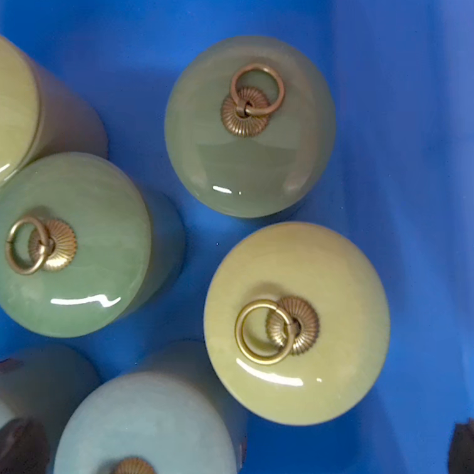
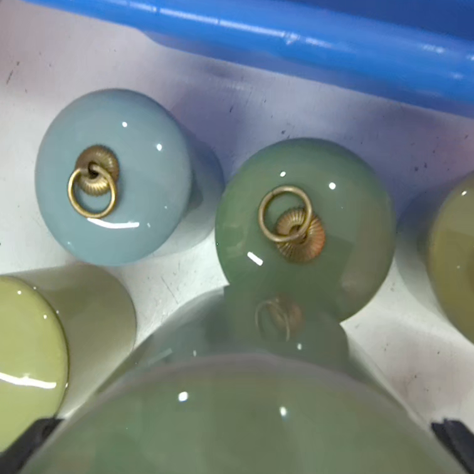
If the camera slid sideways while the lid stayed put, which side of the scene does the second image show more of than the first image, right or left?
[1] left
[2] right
[2]
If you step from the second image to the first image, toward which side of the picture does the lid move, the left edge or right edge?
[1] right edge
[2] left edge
[1]
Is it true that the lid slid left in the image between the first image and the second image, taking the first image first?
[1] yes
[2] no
[1]
